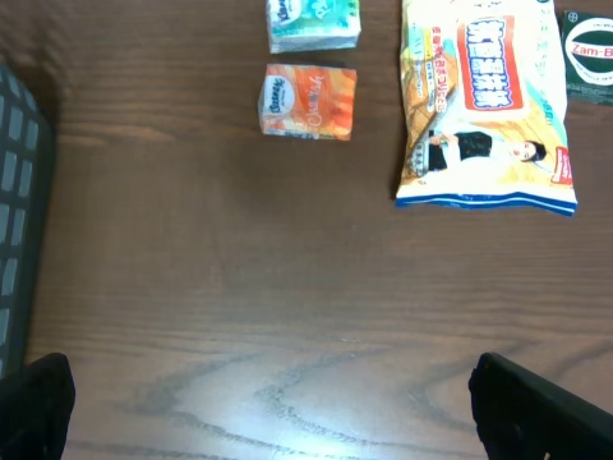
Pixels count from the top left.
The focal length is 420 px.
The small dark green packet at <600, 38> is where the mint-green packet at <310, 24> has to end up. Which way does it move, left or right? Answer: right
To line up sideways with the orange Kleenex pack, should the gripper move to the left or to the right? Answer: right
Is the gripper's fingertip position past the orange Kleenex pack after moving 40cm forward? Answer: yes
